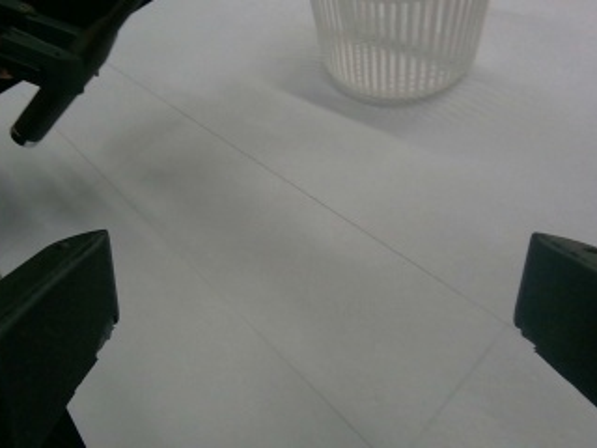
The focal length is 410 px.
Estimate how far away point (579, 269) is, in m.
0.076
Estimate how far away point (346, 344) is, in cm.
22.0
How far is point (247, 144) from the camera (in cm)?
33.4
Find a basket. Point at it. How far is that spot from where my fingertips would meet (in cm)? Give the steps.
Where the fingertips would meet: pixel (309, 247), depth: about 11.2 cm
Basket: pixel (400, 42), depth: about 27.3 cm
Ahead = object depth - fingertip depth = 27.3 - 11.2 = 16.1 cm
Right of the fingertips: about 7.4 cm
Down from the fingertips: about -12.9 cm
Distance = sqrt(ahead^2 + right^2 + down^2) = sqrt(16.1^2 + 7.4^2 + (-12.9)^2) = 21.9 cm
